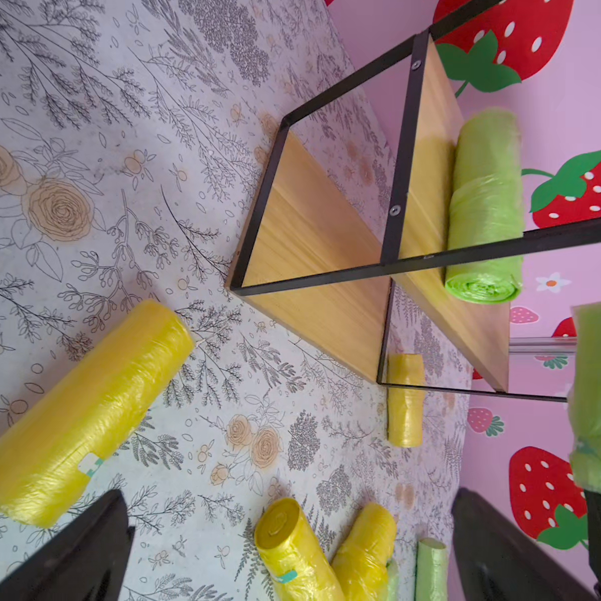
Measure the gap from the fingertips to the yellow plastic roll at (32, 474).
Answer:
I estimate 0.162 m.
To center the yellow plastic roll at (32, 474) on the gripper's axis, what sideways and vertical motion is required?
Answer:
Move the gripper 0.138 m left and 0.062 m down.
